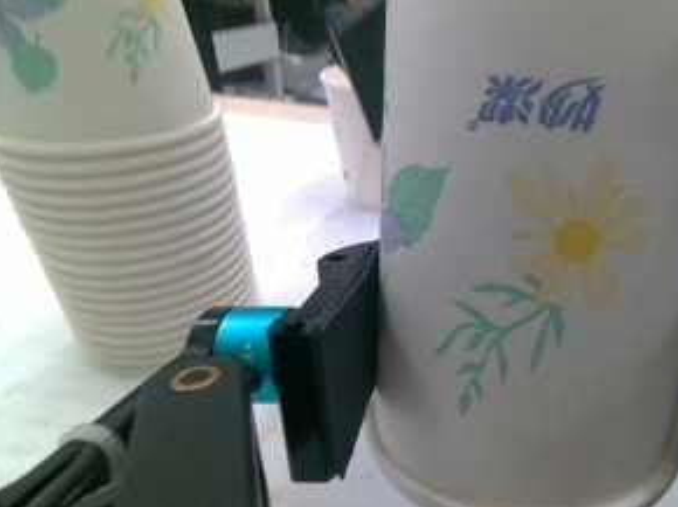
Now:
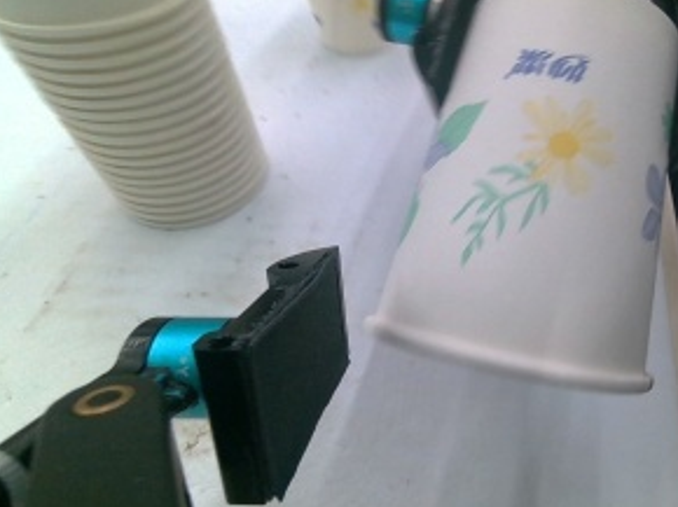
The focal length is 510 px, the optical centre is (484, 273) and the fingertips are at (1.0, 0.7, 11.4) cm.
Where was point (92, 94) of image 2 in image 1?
[69, 217]
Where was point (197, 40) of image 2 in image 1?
[201, 172]
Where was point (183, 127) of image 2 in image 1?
[167, 260]
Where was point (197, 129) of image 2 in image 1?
[183, 263]
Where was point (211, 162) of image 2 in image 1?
[192, 301]
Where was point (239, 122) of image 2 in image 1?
[233, 260]
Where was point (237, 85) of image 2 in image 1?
[238, 222]
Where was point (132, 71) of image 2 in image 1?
[119, 195]
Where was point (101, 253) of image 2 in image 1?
[33, 397]
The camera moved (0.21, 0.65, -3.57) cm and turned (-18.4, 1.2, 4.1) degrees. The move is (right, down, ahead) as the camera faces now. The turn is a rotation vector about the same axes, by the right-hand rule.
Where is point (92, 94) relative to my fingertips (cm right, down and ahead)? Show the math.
Match in image 1: (69, 217)
Lens distortion: small
Corrected for the turn = (69, 217) rotated by (18.4, -1.2, -4.1) degrees = (5, 71)
Disparity in x = 5 - 92 = -87 px
Pixels from centre = 5 - 484 = -479 px
Depth = (focal length * move right - pixels from centre * move ahead) / disparity = (510 * 0.21 - (-479) * (-3.57)) / (-87) = (107.1 - 1710.03) / (-87) = -1602.93 / (-87) = 18.4 cm
Right of the camera: about -14.3 cm
Down from the camera: about -6.5 cm
From the fingertips = (right, down, depth) - fingertips = (-14.3, -6.5, 18.4) - (1.0, 0.7, 11.4) = (-15.3, -7.2, 7.0) cm
Between the fingers? no
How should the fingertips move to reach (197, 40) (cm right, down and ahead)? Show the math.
Match in image 1: (201, 172)
Lens distortion: small
Corrected for the turn = (201, 172) rotated by (18.4, -1.2, -4.1) degrees = (137, 6)
Disparity in x = 137 - 197 = -60 px
Pixels from centre = 137 - 484 = -347 px
Depth = (focal length * move right - pixels from centre * move ahead) / disparity = (510 * 0.21 - (-347) * (-3.57)) / (-60) = (107.1 - 1238.79) / (-60) = -1131.69 / (-60) = 18.9 cm
Right of the camera: about -10.8 cm
Down from the camera: about -8.7 cm
From the fingertips = (right, down, depth) - fingertips = (-10.8, -8.7, 18.9) - (1.0, 0.7, 11.4) = (-11.8, -9.4, 7.5) cm
Between the fingers? no
